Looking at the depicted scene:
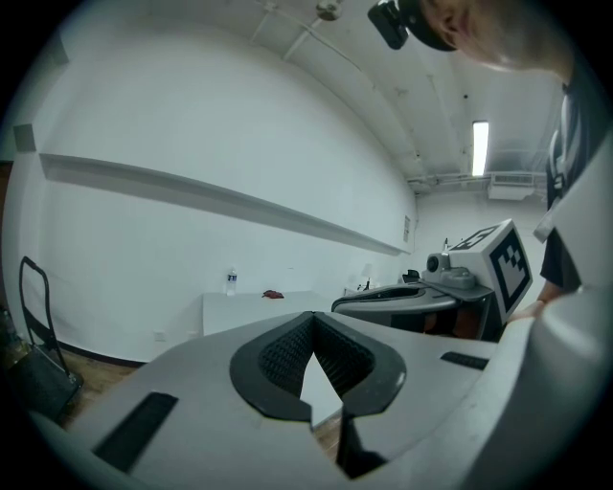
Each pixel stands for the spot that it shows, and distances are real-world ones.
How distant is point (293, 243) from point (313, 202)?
360 millimetres

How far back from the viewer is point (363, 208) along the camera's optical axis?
1.469 meters

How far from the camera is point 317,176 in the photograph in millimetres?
1082

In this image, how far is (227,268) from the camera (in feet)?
2.857

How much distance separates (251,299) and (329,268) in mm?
805

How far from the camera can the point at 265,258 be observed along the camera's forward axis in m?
1.025

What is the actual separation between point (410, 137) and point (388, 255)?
179.3 cm

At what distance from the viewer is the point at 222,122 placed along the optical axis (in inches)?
25.18

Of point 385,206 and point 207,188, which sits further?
point 385,206

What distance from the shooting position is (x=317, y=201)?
1093 mm

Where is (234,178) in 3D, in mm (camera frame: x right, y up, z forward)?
(-420, 368, 733)

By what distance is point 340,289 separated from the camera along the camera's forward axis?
5.062 ft

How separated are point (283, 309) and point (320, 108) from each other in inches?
66.64

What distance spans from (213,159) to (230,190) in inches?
8.07

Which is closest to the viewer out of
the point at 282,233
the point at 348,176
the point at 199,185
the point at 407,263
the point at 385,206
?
the point at 199,185

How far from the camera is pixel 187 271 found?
72.0cm

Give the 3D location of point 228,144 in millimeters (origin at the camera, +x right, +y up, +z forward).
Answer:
(-463, 572, 686)

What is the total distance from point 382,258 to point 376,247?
0.288m

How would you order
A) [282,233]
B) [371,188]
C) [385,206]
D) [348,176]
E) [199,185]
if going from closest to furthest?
[199,185] → [282,233] → [348,176] → [371,188] → [385,206]

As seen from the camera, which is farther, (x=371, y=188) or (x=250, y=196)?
(x=371, y=188)

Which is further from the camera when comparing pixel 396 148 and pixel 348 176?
pixel 396 148

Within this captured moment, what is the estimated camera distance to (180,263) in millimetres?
694

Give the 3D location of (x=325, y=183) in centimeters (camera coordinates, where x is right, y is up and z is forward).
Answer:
(14.1, 49.1, 113.3)
